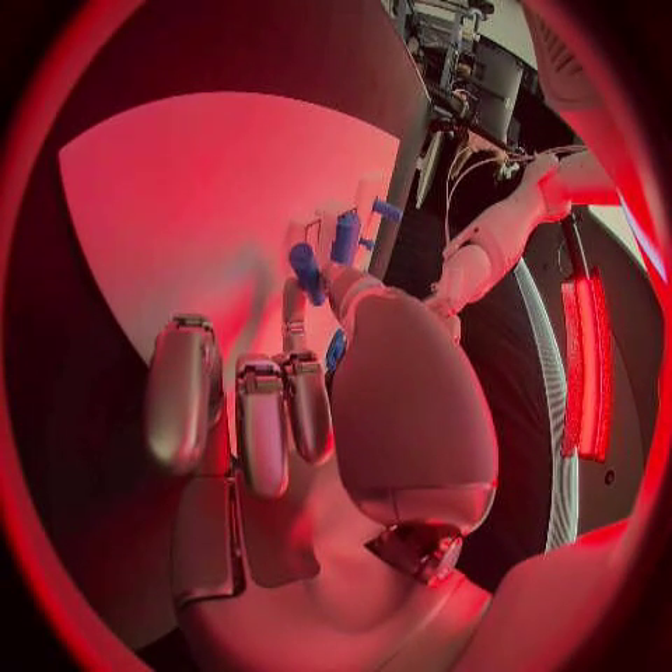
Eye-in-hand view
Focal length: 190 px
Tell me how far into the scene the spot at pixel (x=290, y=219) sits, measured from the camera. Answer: The depth is 12.1 centimeters.
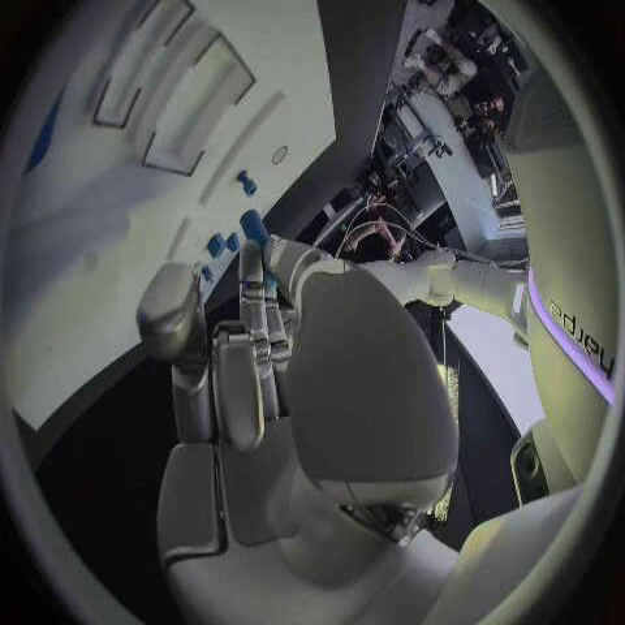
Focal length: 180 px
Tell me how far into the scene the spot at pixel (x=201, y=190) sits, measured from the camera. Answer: The depth is 13.0 centimeters.
